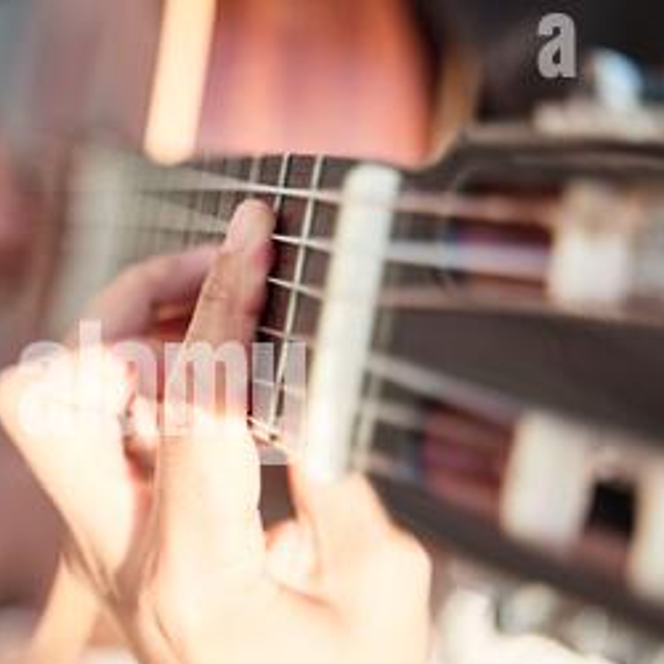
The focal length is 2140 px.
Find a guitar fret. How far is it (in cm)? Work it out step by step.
Position in the image: (296, 290)
Opposite edges: (280, 415), (317, 158)
Size in pixels = sqrt((317 - 280)^2 + (415 - 158)^2) = 260 px
Real size: about 4.9 cm
Distance from the camera = focal length * real size / size in pixels = 2140 * 4.9 / 260 = 40.3 cm
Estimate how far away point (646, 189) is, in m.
0.34
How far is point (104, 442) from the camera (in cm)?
46.0
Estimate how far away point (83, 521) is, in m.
0.47
